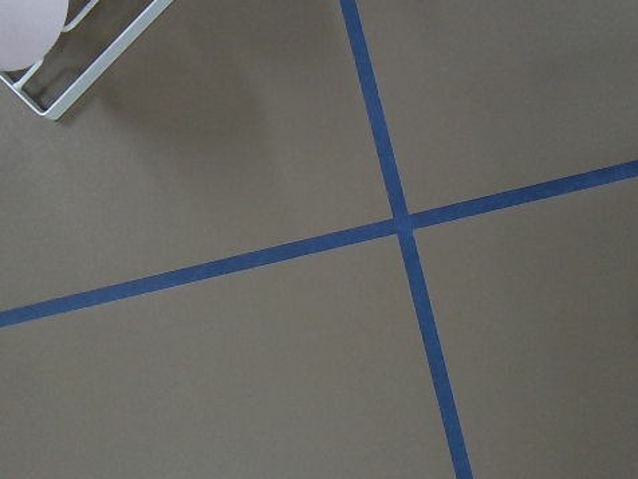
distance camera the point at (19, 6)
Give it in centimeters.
It's about 30.6 centimeters away.
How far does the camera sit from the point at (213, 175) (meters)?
Roughly 0.402 meters from the viewpoint.
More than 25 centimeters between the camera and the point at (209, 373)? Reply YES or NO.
YES
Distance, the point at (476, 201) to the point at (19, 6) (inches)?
roughly 10.6 inches
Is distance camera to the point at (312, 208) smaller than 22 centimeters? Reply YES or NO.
NO
